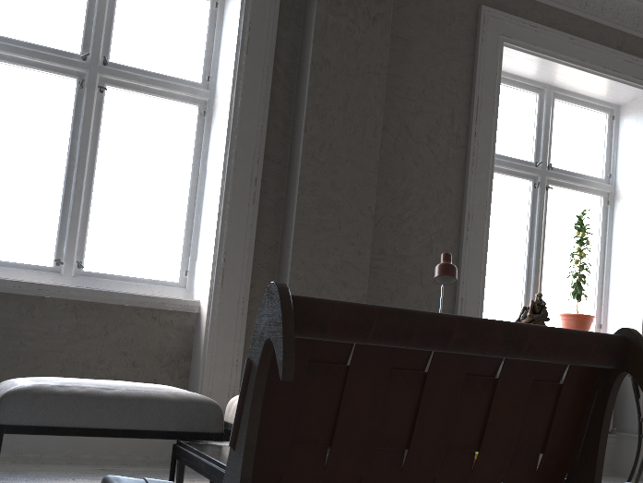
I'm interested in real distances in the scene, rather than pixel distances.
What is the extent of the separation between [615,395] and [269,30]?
3924 mm

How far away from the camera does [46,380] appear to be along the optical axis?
10.6 feet

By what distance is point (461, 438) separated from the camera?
1.02 metres

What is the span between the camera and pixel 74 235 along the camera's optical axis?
4.54 metres

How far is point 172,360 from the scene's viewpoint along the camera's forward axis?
14.8 feet

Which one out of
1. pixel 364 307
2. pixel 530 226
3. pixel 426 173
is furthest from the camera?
pixel 530 226

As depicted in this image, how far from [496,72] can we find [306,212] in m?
1.71

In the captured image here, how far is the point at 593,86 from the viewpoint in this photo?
581 centimetres

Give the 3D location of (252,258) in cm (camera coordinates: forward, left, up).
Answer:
(449, 37, -9)

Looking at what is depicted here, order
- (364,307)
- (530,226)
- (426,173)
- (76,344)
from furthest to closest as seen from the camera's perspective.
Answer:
(530,226)
(426,173)
(76,344)
(364,307)

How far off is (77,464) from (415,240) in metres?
2.24

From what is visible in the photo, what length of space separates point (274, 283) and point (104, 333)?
3.74 metres

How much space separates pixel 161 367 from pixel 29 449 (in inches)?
29.8

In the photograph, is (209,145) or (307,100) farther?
(209,145)

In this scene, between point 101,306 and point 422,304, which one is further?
point 422,304

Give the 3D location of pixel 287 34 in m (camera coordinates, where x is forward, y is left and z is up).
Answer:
(4.73, 0.19, 1.17)

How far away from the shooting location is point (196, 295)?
465 centimetres

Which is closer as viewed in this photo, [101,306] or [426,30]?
[101,306]

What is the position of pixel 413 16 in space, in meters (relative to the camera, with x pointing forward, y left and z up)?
(5.07, -0.57, 1.38)

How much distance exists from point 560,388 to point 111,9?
14.0 feet

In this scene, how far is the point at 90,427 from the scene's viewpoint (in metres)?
3.07

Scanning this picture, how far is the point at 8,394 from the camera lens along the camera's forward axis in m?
2.99

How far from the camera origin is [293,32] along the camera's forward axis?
4.75 m
